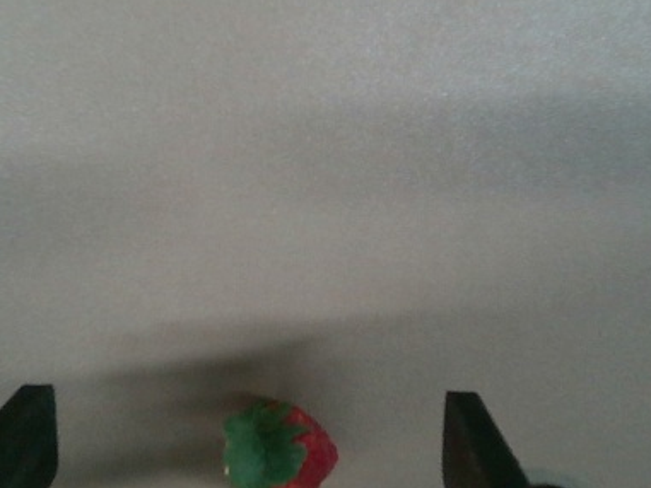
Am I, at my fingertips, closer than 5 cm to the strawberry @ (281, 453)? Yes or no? Yes.
